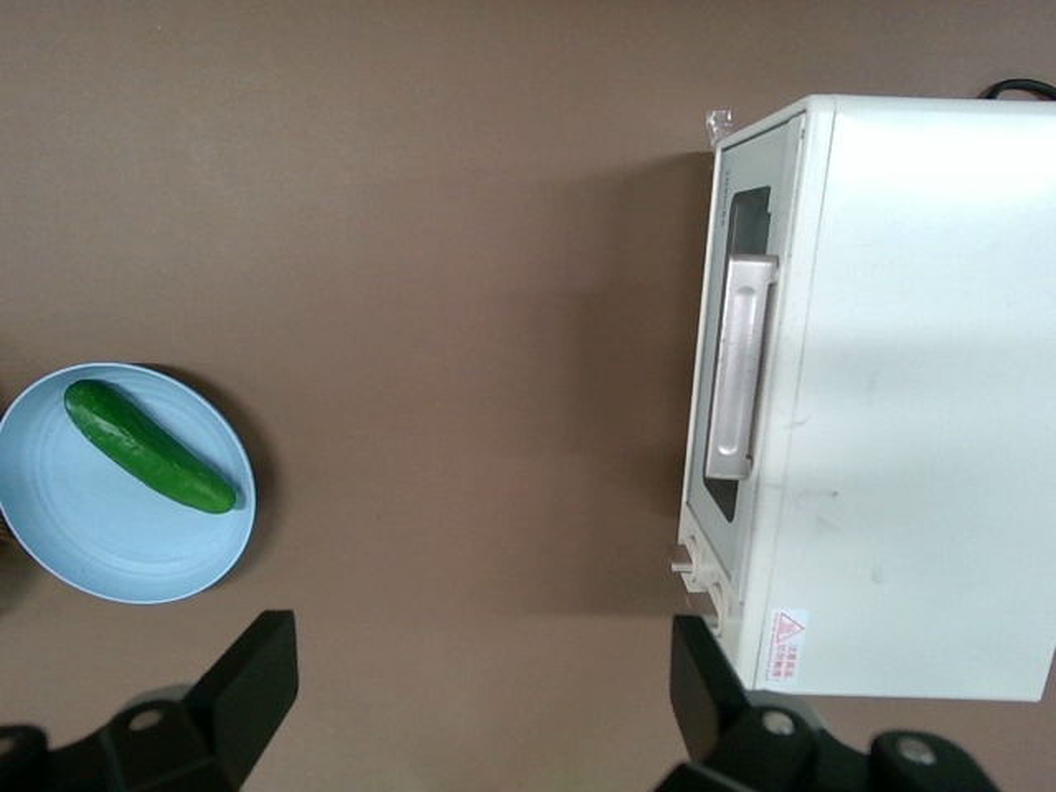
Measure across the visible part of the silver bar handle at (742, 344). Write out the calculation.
Physical size ≈ 13.4 cm
Opposite edges: (726, 479), (753, 254)
Size in the image = sqrt((753 - 726)^2 + (479 - 254)^2) = 227 px
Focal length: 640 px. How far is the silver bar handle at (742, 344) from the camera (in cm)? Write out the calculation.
Distance = focal length * physical size / size in the image = 640 * 13.4 / 227 = 37.8 cm
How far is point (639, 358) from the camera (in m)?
0.562
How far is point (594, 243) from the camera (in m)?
0.536
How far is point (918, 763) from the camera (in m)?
0.085
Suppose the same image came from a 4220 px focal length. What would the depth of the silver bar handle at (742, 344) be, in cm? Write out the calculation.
Distance = focal length * physical size / size in the image = 4220 * 13.4 / 227 = 249.1 cm
